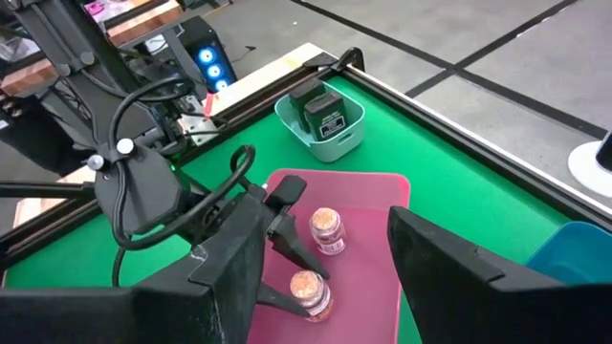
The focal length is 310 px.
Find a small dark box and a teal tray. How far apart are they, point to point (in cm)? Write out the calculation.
Small dark box: pixel (323, 109), depth ≈ 47.6 cm
Teal tray: pixel (328, 149), depth ≈ 47.9 cm
Offset across the image ≈ 6.2 cm
Depth offset = 47.9 − 47.6 = 0.3 cm
Distance = √(offset across the image² + depth offset²) = √(6.2² + 0.3²) = 6.2 cm
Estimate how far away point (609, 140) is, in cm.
117.2
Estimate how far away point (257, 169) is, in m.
0.545
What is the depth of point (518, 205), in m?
0.383
